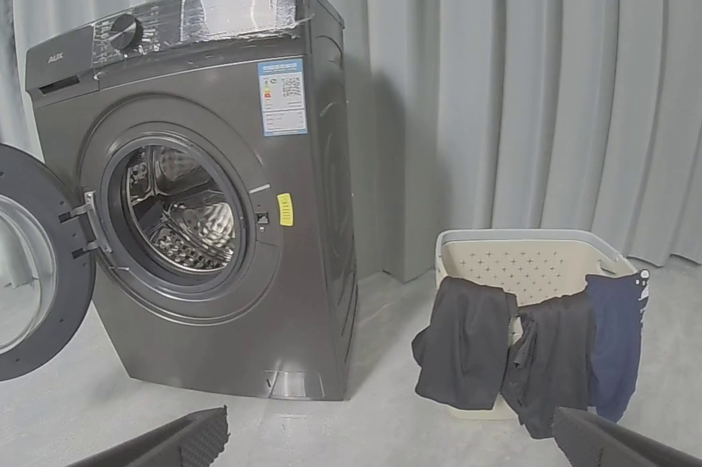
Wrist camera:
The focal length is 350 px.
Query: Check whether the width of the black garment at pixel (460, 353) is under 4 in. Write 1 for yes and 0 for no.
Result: 0
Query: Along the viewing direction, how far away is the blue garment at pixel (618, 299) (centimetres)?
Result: 51.3 cm
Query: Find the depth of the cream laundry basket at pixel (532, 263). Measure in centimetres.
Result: 79.2 cm
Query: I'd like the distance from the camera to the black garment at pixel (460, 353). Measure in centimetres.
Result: 54.2 cm
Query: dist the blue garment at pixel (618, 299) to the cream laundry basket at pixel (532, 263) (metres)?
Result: 0.284 m
